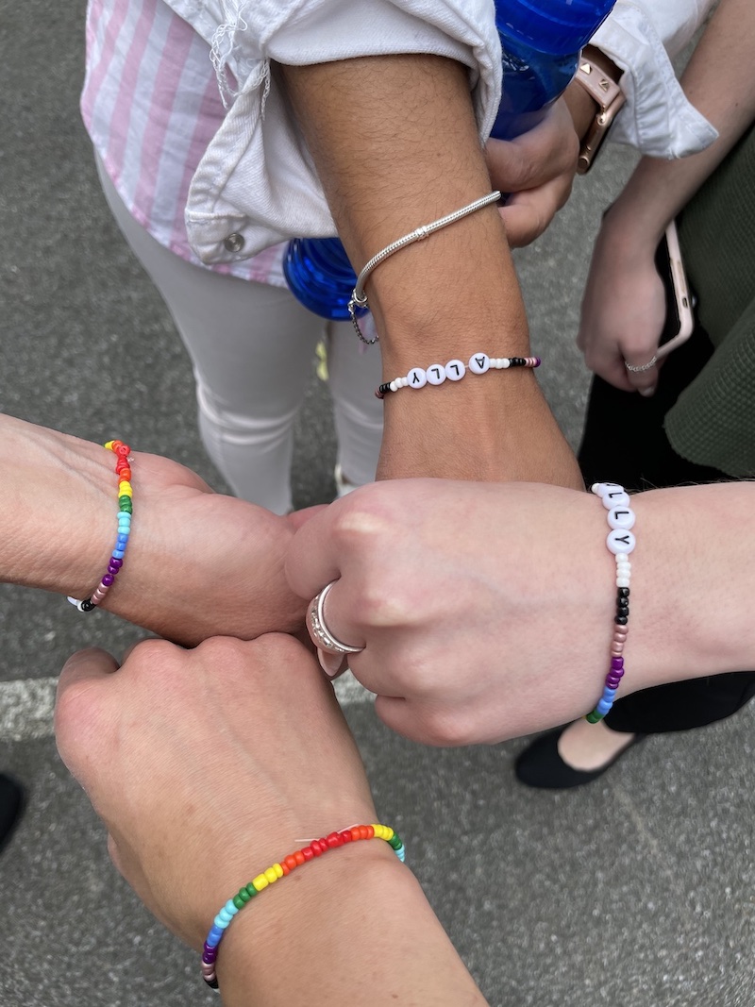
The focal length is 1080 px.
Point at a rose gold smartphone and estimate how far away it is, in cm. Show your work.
Location: (674, 293)
Edges: (672, 221), (676, 347)
Size in the image = sqrt((676 - 672)^2 + (347 - 221)^2) = 126 px
Physical size: about 5.5 cm
Depth = focal length * physical size / size in the image = 1080 * 5.5 / 126 = 47.1 cm
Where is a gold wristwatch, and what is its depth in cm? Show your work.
Location: (601, 99)
Edges: (585, 174), (599, 50)
Size in the image = sqrt((599 - 585)^2 + (174 - 50)^2) = 125 px
Physical size: about 4.6 cm
Depth = focal length * physical size / size in the image = 1080 * 4.6 / 125 = 39.7 cm
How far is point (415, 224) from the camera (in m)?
0.350
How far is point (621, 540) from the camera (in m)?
0.322
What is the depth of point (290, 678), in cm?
38.1
